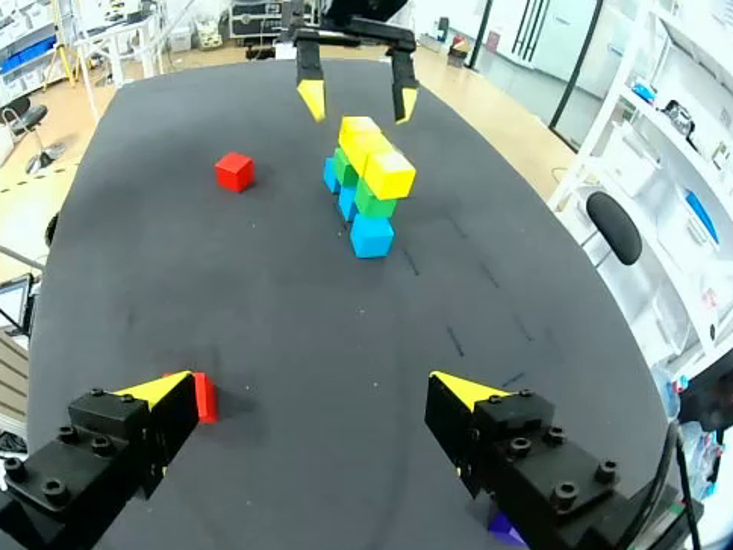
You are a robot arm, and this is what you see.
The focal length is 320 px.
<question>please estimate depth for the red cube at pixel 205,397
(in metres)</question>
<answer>Around 0.17 m.</answer>
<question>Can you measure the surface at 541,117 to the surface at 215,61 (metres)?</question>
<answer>Estimated: 3.62 m.</answer>
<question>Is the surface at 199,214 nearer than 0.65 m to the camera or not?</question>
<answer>Yes</answer>
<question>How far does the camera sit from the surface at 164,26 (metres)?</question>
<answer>It's about 2.17 m away.</answer>
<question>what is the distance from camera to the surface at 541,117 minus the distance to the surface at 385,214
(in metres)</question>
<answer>It's 2.80 m farther away.</answer>
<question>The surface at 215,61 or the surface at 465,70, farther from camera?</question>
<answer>My answer is the surface at 465,70.</answer>
